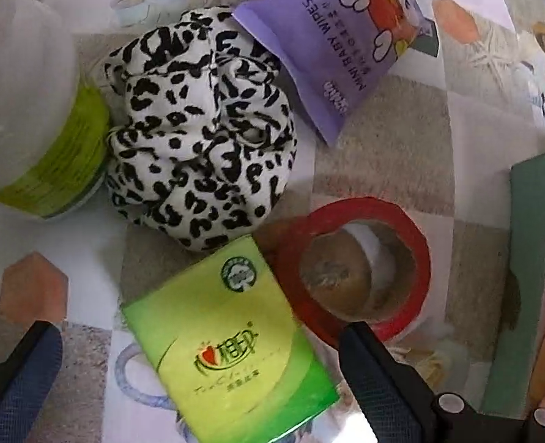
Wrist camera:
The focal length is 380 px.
farther from lens, the surface at (166, 156) or the surface at (417, 335) - the surface at (417, 335)
the surface at (199, 84) camera depth - 10.2cm
sensor-to-surface at (303, 3) distance - 11.2cm
straight-line distance the surface at (126, 74) to the surface at (417, 335) - 14.5cm
Euclidean distance the surface at (324, 330) to the surface at (199, 84) - 8.7cm
depth of the surface at (126, 74) - 10.6cm
the surface at (324, 330) distance from lens - 12.1cm
the surface at (363, 182) ↔ the surface at (303, 3) distance - 7.1cm
